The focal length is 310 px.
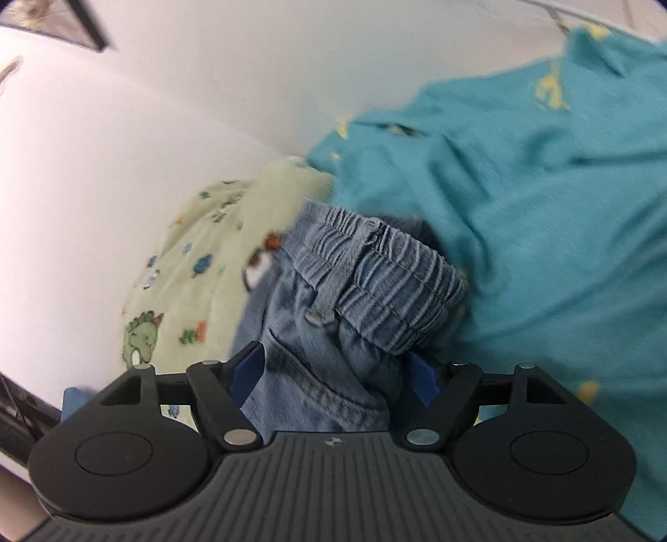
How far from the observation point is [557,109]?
10.9 cm

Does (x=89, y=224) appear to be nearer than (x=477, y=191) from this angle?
No

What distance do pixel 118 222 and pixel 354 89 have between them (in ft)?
3.050

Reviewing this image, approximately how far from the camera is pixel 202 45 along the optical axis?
44.1cm

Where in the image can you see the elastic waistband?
(375, 284)

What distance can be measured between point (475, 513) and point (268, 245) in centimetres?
35.8

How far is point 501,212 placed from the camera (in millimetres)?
139

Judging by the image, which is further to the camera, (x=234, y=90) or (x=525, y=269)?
(x=234, y=90)

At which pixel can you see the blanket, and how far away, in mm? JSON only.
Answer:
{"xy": [188, 271], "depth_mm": 573}

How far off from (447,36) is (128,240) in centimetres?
109.8

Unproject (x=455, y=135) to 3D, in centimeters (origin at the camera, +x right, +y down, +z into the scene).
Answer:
(8.0, -9.1, 18.2)

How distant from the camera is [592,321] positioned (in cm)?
8.4

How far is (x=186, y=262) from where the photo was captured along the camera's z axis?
0.594m

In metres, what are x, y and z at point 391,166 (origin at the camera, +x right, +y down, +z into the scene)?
(0.051, -0.096, 0.270)

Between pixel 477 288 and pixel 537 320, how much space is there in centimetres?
3.5

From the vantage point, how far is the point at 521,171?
0.452 ft

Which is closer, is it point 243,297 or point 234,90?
point 243,297

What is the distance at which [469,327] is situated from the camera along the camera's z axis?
13.4 cm

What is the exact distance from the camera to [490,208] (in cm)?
14.5
